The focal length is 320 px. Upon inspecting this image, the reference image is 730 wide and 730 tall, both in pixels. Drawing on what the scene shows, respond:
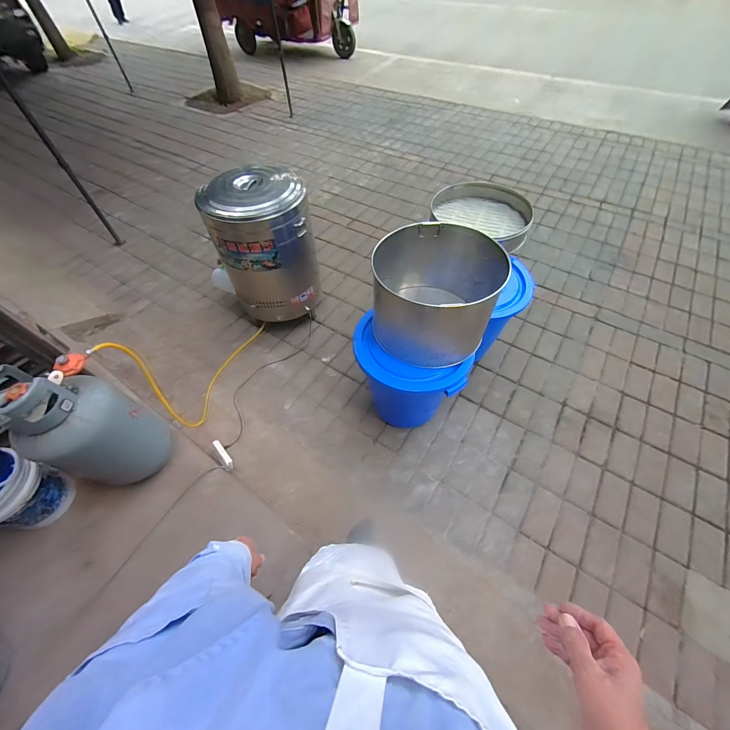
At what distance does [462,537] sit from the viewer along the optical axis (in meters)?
1.434

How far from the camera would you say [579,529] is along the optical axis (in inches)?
57.88

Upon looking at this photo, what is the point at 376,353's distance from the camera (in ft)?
4.597

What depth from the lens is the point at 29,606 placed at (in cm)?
112.9

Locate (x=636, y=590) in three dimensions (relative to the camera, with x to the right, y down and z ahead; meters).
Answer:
(1.123, 0.933, 1.311)

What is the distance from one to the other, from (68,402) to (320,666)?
1.264m

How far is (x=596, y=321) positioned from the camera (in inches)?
85.45

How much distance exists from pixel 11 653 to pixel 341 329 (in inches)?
78.53

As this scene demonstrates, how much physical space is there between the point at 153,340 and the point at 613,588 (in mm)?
2861

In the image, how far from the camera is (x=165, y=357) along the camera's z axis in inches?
82.37

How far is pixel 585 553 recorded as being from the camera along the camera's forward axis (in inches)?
55.77

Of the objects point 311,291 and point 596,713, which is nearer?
point 596,713

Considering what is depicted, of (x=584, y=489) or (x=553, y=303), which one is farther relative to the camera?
(x=553, y=303)

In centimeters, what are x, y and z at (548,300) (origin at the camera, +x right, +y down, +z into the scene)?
(134.6, -47.4, 232.0)

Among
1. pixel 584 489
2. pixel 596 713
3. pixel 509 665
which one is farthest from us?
pixel 584 489

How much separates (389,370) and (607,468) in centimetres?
129.6

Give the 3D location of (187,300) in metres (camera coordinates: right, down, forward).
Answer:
(-1.345, -0.489, 2.409)

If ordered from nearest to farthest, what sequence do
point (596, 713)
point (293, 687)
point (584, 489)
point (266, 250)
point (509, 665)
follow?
1. point (293, 687)
2. point (596, 713)
3. point (509, 665)
4. point (584, 489)
5. point (266, 250)

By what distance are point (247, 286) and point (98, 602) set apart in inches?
65.18

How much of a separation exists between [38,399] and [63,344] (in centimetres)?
133.0

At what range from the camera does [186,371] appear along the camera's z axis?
2.031 m

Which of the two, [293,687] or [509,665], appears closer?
[293,687]

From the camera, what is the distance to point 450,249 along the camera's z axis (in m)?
1.370
